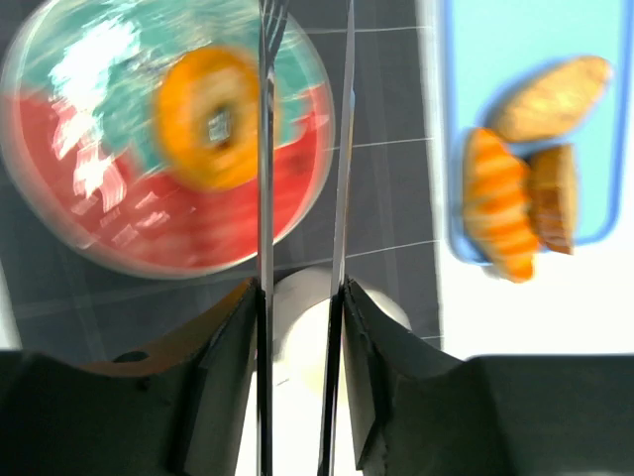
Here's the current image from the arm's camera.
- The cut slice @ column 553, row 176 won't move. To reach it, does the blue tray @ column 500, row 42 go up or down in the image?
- Down.
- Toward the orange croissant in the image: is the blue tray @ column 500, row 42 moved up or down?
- Down.
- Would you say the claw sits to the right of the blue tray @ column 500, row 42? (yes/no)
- No.
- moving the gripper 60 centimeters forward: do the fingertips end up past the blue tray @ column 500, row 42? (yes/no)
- Yes.
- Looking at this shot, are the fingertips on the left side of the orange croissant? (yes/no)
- Yes.
